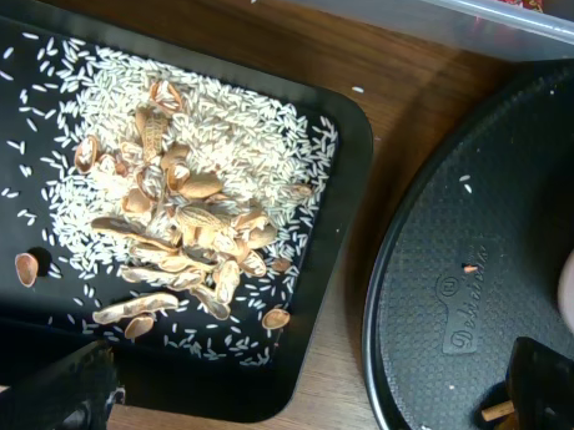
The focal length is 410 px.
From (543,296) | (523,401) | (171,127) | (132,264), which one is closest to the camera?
(523,401)

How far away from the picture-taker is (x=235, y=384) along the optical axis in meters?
0.26

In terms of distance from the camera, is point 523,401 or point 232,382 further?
point 232,382

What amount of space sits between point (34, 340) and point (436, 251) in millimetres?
248

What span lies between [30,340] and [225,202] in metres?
0.14

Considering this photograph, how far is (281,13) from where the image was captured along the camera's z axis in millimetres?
217

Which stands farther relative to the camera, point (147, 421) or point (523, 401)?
point (147, 421)

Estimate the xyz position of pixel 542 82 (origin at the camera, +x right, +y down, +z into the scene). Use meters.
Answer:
(0.150, -0.078, 0.227)

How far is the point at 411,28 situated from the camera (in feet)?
0.66

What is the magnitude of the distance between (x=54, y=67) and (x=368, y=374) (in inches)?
9.83

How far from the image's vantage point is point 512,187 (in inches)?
9.59

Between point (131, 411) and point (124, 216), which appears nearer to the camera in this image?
point (124, 216)

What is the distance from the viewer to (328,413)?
285mm

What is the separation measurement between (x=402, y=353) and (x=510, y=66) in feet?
0.64

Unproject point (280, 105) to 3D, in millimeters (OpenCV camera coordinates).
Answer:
(-3, -61, 226)

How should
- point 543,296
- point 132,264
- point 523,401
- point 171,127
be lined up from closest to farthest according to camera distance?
point 523,401, point 171,127, point 132,264, point 543,296

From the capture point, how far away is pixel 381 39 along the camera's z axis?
8.76 inches

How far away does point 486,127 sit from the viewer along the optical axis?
0.764ft

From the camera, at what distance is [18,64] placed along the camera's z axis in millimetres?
215

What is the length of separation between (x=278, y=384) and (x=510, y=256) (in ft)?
0.56

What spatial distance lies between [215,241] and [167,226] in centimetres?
2.6

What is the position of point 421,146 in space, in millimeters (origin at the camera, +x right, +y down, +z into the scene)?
(81, -41, 240)

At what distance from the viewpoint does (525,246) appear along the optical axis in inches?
10.00
